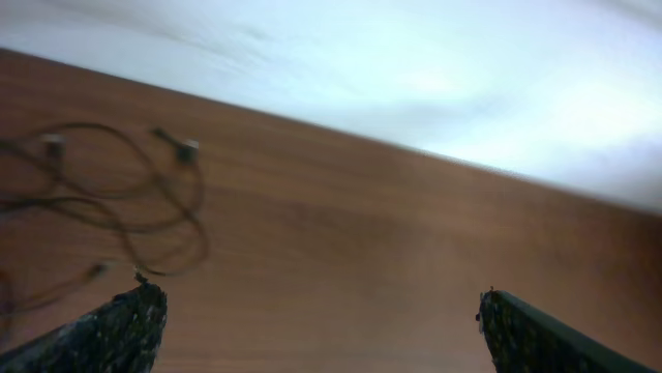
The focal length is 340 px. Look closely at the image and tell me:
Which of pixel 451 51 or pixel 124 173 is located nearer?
pixel 451 51

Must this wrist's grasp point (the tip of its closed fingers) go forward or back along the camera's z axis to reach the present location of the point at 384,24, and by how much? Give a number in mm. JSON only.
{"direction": "forward", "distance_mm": 305}

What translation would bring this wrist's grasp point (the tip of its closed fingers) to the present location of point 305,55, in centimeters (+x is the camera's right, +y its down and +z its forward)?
(-3.5, -21.3, 36.3)

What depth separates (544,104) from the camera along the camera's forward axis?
50.3 cm

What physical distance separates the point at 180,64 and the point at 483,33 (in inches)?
16.47

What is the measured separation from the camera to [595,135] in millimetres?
563

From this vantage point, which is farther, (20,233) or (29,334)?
(20,233)

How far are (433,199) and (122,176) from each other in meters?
0.528

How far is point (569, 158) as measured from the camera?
638 mm

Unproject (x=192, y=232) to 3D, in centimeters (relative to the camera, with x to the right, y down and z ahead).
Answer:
(-20.3, 6.7, 48.8)

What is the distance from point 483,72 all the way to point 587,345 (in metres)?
0.459

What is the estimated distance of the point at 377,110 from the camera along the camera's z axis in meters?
0.558

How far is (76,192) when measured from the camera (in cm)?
45.7

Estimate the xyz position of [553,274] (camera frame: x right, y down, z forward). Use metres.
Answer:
(0.454, 0.179, 0.681)

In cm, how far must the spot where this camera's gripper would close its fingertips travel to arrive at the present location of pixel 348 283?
45.7

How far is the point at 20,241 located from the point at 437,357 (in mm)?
611

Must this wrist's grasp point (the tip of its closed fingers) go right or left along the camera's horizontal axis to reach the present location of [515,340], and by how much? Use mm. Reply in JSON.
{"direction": "right", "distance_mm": 47}

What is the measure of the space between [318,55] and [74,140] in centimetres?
37.0

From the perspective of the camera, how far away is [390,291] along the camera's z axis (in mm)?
554

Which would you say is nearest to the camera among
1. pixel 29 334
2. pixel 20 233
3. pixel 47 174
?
pixel 29 334

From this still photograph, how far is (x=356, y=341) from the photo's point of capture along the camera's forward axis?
0.508 meters

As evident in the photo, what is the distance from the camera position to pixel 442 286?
0.588 meters

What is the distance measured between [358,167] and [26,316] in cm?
50.5

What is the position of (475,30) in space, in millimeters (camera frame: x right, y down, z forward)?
(169, -184, 394)

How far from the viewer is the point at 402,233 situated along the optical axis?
59.9 centimetres

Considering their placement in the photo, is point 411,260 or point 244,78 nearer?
point 244,78

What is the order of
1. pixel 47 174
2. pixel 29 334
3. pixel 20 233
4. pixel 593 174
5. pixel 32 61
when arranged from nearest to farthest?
pixel 29 334 → pixel 20 233 → pixel 47 174 → pixel 32 61 → pixel 593 174
